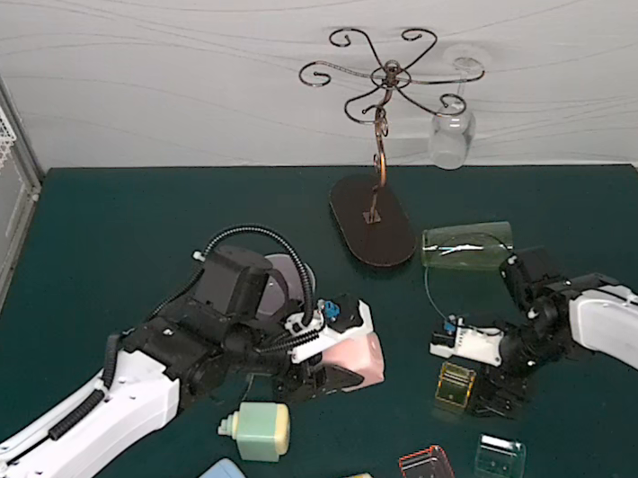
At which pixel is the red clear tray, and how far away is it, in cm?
(428, 471), 87.9 cm
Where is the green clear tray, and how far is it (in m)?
(500, 458), 0.892 m
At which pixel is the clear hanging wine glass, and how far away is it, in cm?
(452, 130), 100.6 cm
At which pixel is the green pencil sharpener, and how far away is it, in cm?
(261, 429), 84.0 cm
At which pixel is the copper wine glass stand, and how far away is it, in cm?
(372, 212), 114.2 cm
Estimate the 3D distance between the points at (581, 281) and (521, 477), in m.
0.290
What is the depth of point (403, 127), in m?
0.989
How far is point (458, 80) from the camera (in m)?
0.934
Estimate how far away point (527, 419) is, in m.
0.839
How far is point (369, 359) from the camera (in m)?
0.743
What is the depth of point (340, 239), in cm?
114.1
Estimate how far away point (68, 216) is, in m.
1.176
